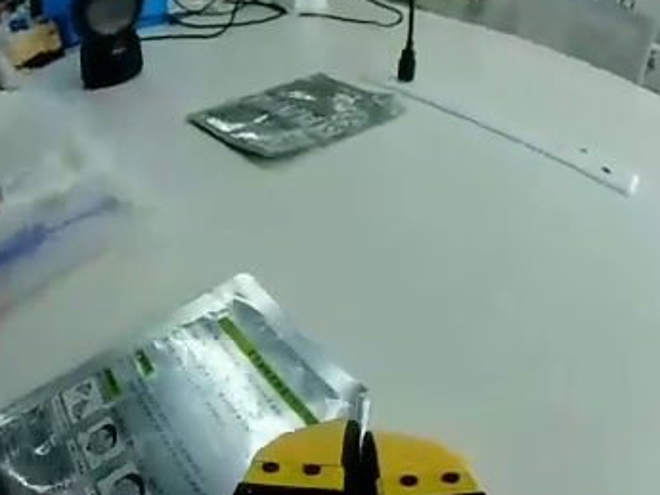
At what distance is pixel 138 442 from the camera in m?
0.118

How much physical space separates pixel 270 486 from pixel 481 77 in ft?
1.644

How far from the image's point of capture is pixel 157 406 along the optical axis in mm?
130

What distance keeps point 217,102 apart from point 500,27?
848mm

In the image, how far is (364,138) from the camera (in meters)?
0.295

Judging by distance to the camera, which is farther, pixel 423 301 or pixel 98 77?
pixel 98 77

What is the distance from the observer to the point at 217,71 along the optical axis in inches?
16.53

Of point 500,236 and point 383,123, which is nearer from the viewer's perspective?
point 500,236

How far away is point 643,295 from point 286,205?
0.213 metres

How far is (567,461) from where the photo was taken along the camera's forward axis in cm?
11.5

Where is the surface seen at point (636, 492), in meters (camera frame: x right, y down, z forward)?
(0.111, 0.096, 0.099)

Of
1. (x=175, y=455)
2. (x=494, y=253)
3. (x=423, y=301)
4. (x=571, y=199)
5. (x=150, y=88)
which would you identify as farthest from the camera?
(x=150, y=88)

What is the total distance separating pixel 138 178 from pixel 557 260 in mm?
264

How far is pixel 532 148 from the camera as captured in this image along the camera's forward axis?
305mm

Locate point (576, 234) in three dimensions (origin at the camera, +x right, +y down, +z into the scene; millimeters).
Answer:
(151, -7, 217)

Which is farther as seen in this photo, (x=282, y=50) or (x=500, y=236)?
(x=282, y=50)

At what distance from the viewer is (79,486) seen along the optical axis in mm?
100

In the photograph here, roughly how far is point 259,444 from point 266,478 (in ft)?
0.159

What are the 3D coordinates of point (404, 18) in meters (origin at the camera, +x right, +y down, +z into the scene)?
(0.150, -0.495, 0.765)

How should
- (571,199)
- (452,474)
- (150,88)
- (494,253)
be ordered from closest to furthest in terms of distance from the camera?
(452,474), (494,253), (571,199), (150,88)

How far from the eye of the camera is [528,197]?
245 millimetres

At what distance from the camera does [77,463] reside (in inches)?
4.21

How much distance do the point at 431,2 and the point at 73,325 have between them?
458.4 centimetres
